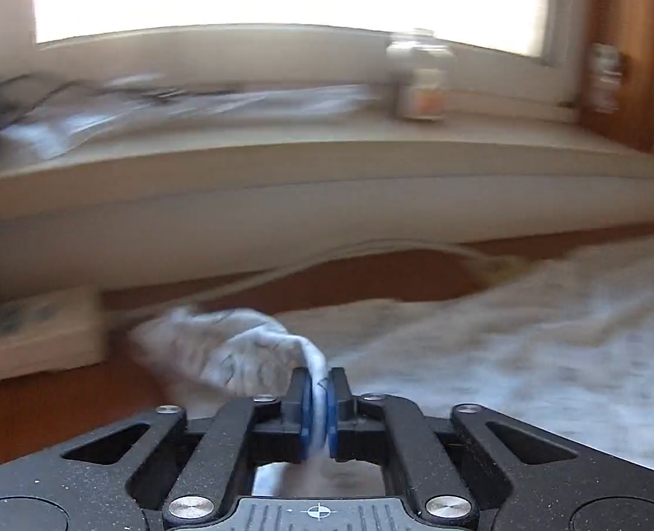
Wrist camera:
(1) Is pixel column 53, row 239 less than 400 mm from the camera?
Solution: yes
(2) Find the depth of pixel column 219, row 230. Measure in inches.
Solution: That's 12.4 in.
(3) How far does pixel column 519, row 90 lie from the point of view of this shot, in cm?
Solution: I'd estimate 48.0 cm.
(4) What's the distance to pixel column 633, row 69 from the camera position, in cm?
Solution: Somewhere near 41.6 cm.
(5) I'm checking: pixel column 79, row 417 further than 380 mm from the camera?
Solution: no
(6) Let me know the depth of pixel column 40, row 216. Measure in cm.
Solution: I'd say 24.7 cm.
